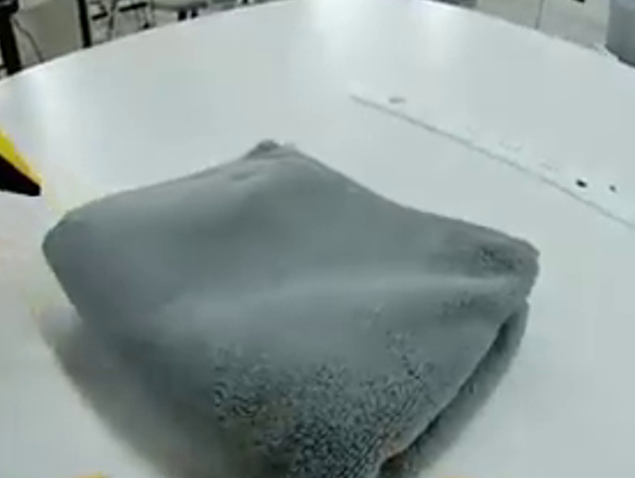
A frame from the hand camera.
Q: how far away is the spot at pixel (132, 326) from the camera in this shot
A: Maybe 178 mm.
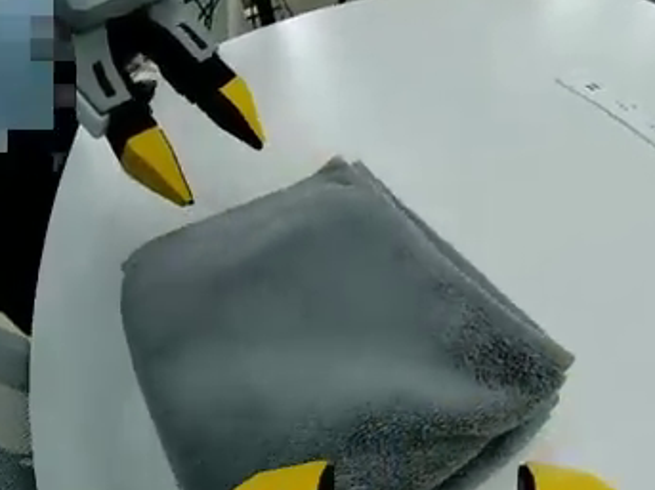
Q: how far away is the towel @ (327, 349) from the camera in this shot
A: Maybe 159 mm.
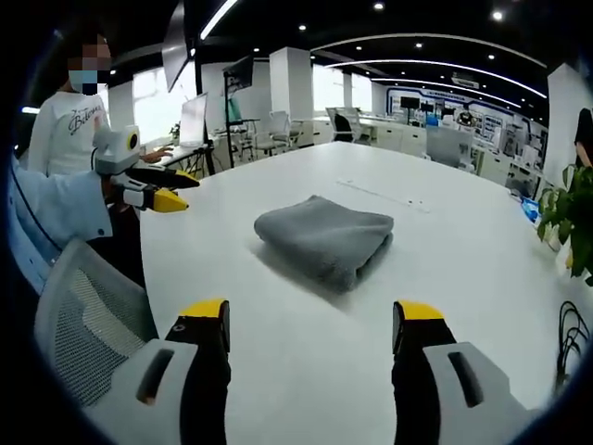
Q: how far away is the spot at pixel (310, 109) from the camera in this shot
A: Maybe 4411 mm.
